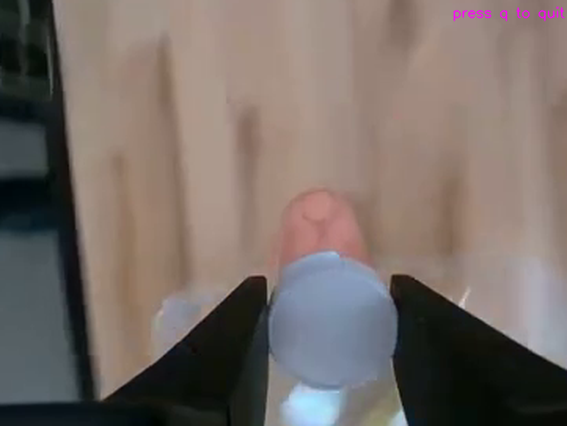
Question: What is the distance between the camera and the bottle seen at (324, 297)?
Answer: 0.098 m.

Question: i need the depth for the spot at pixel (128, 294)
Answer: 0.368 m.

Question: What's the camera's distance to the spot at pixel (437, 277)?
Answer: 0.295 m.

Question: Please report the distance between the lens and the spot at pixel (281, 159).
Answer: 0.322 m.

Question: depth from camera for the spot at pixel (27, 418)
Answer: 0.035 m.

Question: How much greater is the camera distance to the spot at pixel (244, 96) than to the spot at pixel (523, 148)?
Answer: 0.053 m.

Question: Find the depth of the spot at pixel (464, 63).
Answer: 0.282 m.

